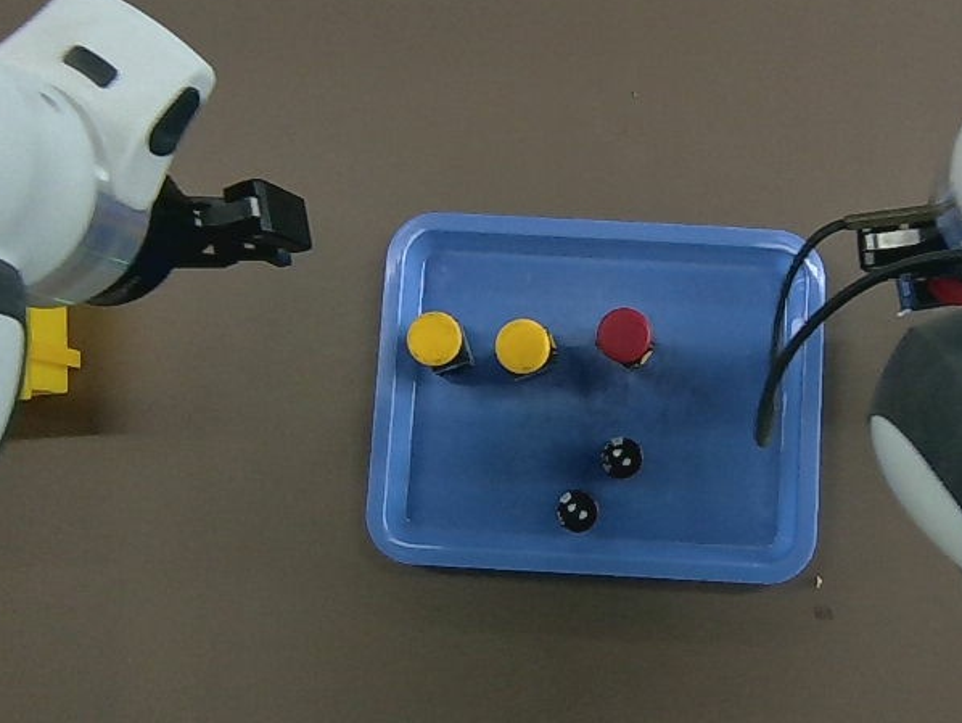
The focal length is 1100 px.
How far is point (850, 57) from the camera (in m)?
0.882
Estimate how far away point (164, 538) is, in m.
0.841
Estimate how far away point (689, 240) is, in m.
0.842
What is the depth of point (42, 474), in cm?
84.2
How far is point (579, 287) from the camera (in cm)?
86.1
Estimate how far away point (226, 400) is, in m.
0.851
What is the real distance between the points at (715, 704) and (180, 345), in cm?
49.2
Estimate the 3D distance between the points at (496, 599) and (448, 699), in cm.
8.1
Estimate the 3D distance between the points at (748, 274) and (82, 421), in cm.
52.5
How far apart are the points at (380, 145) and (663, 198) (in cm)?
23.0
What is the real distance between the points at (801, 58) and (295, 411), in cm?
48.7
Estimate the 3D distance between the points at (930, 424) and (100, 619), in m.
0.693
